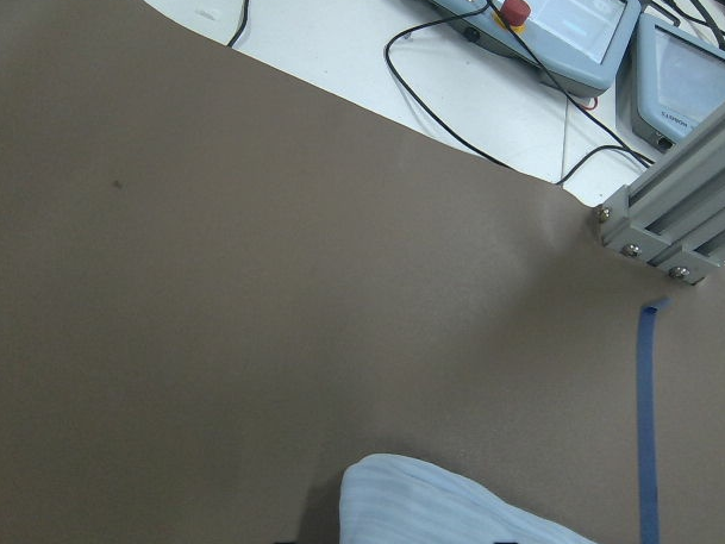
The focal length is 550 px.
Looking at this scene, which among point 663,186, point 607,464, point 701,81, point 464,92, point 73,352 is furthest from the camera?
point 701,81

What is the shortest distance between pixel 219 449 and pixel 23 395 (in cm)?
7.1

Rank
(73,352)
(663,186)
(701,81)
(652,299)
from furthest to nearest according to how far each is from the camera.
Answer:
(701,81), (652,299), (663,186), (73,352)

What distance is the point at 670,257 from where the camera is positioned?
0.318m

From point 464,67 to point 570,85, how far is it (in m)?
0.115

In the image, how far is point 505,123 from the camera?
0.534 meters

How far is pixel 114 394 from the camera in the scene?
20.2 cm

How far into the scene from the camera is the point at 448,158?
1.074 ft

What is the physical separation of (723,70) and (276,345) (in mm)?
723

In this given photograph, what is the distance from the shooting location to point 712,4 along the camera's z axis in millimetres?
845

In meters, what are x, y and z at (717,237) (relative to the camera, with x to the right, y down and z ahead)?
(0.196, -0.019, 0.307)

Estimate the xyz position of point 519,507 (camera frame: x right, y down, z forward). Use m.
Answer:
(0.065, 0.097, 0.230)

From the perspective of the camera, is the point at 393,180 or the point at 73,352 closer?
the point at 73,352

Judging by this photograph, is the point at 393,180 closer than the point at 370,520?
No

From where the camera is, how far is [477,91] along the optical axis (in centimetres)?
54.6

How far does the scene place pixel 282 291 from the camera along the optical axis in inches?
9.78

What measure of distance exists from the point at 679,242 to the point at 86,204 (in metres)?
0.306

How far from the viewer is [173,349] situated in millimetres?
218

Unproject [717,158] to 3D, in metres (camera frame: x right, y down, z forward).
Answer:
(0.170, -0.054, 0.266)

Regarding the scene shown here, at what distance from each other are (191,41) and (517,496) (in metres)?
0.285

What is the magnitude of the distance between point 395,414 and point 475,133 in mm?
349

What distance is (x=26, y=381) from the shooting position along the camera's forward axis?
19.5cm

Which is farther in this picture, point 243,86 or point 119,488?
point 243,86
